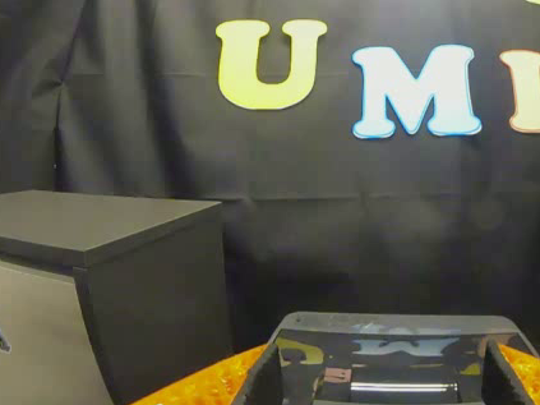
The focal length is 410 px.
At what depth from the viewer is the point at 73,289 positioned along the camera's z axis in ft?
1.030

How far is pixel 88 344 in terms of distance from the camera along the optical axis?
0.325m

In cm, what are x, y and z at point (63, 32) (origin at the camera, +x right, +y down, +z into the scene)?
(-68.0, -54.9, 103.2)

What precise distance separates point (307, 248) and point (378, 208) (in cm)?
22.0

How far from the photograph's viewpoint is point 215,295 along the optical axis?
1.835ft

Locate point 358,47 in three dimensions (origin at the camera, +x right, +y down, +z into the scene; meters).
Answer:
(0.226, -0.495, 1.057)

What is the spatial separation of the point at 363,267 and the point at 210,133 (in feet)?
1.891

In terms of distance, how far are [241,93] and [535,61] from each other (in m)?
0.868

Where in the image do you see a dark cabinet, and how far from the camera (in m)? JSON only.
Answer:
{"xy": [74, 299], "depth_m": 0.316}

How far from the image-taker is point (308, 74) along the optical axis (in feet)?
3.561

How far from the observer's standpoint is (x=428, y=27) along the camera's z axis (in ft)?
3.328

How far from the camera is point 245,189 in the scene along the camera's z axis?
109.2 cm

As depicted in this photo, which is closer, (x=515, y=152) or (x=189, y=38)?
(x=515, y=152)

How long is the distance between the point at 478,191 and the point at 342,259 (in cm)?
42.0

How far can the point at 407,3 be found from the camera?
3.368 feet

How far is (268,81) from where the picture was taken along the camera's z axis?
3.607 feet

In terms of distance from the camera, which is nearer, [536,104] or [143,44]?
[536,104]
